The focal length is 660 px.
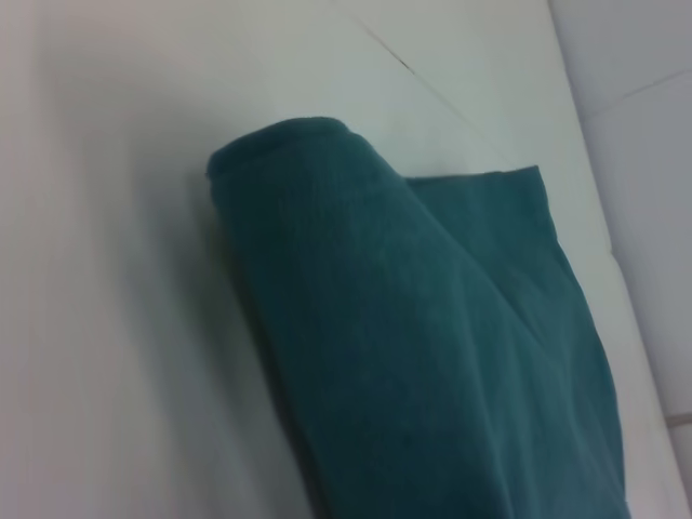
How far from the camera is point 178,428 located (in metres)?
0.173

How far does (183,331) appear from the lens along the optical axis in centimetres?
18.4

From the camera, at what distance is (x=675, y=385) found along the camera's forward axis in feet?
2.245

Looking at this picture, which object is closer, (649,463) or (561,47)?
(649,463)

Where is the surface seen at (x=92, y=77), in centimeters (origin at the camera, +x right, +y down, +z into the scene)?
(-7.1, -5.4, 19.2)

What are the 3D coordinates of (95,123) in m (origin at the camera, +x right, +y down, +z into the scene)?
(-0.068, -0.039, 0.187)

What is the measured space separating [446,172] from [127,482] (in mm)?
288

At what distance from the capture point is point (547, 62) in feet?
2.491

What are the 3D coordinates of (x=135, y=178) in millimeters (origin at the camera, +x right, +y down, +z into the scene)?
(-58, -24, 189)

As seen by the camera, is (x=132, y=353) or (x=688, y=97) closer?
(x=132, y=353)

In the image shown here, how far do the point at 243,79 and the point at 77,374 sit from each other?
0.457 feet

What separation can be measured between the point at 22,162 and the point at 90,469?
0.076m

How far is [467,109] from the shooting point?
472mm

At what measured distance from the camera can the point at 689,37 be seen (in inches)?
29.28

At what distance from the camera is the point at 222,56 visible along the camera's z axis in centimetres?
24.7

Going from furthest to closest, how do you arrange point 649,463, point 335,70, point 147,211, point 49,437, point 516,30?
1. point 516,30
2. point 649,463
3. point 335,70
4. point 147,211
5. point 49,437

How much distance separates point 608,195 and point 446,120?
420 mm

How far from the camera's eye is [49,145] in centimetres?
17.3

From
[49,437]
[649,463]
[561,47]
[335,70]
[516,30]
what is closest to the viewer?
[49,437]

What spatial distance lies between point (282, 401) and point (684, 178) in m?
0.655

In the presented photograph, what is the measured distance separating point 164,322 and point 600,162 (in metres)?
0.713

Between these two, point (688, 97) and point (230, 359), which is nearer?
point (230, 359)

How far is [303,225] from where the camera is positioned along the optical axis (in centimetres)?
19.3
